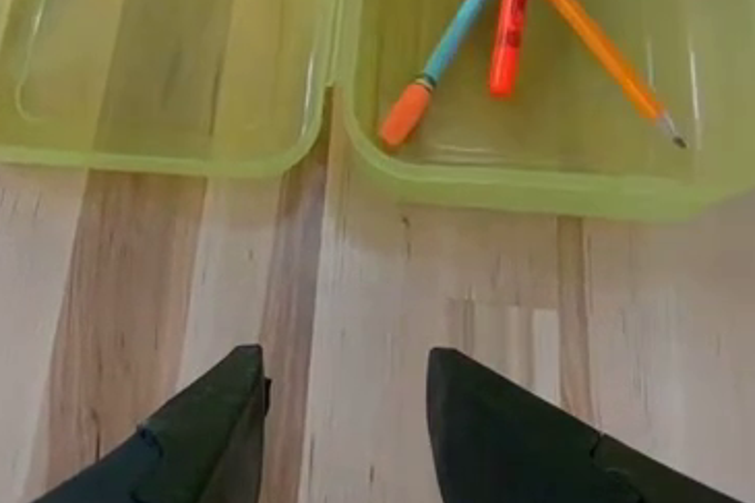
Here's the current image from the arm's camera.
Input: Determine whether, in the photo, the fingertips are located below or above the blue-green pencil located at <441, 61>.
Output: below
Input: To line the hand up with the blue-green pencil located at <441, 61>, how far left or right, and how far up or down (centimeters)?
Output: right: 4.5, up: 4.1
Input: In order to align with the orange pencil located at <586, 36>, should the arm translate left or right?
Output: right
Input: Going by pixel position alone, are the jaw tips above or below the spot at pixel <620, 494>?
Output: above
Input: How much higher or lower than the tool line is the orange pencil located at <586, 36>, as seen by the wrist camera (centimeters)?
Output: up: 5.0
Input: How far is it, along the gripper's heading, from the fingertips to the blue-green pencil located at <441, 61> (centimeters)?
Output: 17.3
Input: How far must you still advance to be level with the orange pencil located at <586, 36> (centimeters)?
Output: 17.8
